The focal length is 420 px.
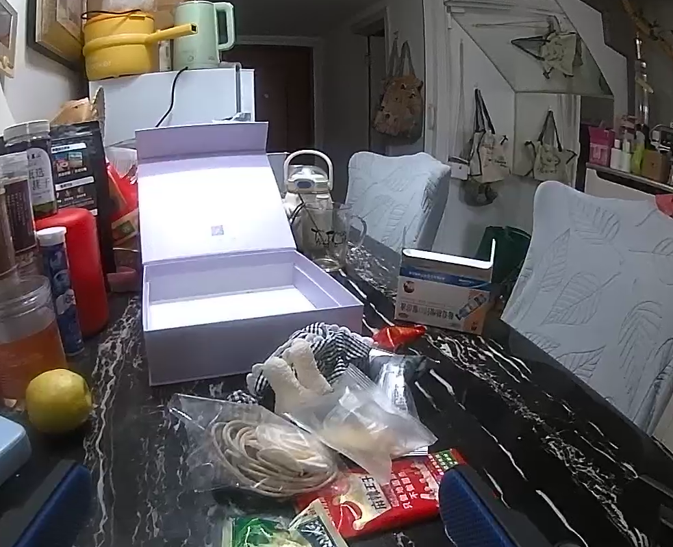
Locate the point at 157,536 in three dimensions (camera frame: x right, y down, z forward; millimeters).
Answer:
(-106, 160, 203)

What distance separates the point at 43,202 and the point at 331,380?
1.237ft

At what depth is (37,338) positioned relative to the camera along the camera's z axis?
30.1cm

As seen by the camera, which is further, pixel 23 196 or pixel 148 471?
pixel 23 196

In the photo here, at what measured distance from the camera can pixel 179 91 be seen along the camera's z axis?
1.134 metres

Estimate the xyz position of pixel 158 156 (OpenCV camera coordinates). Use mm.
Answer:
(-290, -208, 649)

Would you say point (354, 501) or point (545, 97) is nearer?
point (354, 501)

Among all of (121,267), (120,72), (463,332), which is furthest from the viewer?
(120,72)

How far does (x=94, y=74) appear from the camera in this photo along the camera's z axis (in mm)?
1016

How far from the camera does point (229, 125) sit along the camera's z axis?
0.668m

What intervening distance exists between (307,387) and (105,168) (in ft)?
1.496

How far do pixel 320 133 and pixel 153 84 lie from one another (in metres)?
3.218

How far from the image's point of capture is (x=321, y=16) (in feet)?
10.067

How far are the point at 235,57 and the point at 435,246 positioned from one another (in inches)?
109.74

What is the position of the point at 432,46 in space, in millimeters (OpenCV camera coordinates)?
(570, -1256, 2047)

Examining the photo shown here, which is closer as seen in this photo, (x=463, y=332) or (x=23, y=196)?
(x=23, y=196)

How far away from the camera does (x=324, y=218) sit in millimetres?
696

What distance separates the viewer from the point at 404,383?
31.8 centimetres

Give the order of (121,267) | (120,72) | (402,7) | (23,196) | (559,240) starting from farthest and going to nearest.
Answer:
(402,7) > (120,72) > (559,240) > (121,267) > (23,196)

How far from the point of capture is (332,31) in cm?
357.7

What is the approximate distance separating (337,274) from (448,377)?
336 millimetres

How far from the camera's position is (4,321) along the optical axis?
0.280 m

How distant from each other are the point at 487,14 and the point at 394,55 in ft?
2.342
